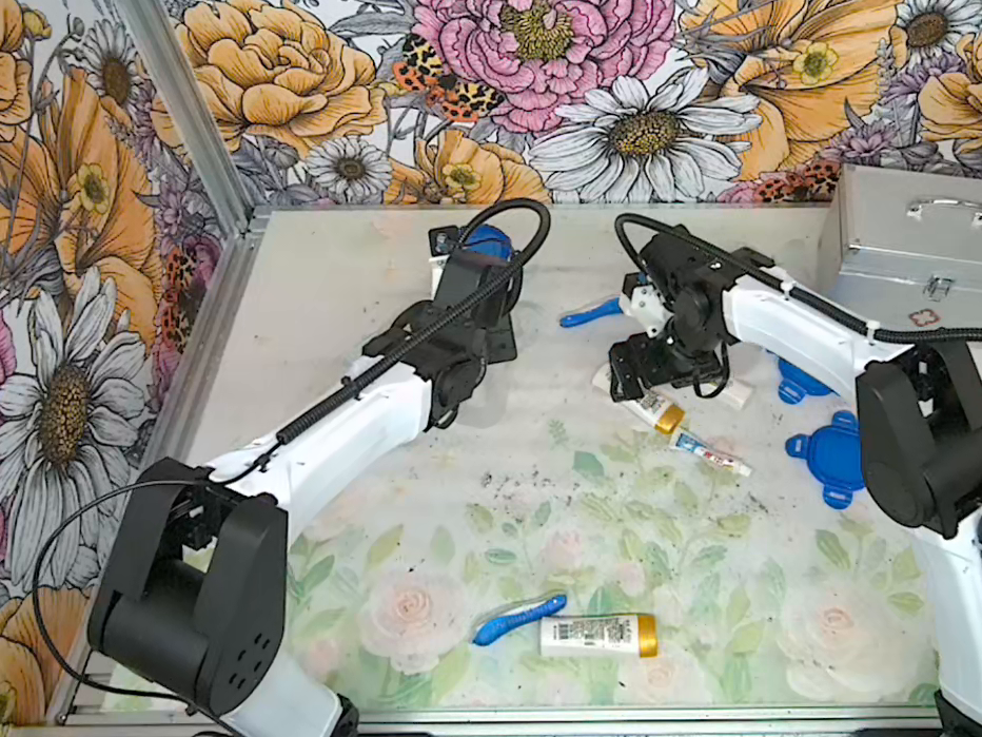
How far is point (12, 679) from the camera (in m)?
0.78
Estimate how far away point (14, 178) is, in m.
0.79
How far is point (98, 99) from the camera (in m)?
0.93
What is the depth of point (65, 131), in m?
0.86
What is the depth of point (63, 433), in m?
0.86
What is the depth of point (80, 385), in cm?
89.2
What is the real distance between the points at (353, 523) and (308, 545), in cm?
5.3
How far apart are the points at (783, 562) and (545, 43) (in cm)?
70.2
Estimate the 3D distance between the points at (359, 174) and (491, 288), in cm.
60.1
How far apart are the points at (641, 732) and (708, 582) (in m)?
0.16
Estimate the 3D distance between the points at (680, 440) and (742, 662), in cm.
25.5
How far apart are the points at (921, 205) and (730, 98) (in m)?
0.29
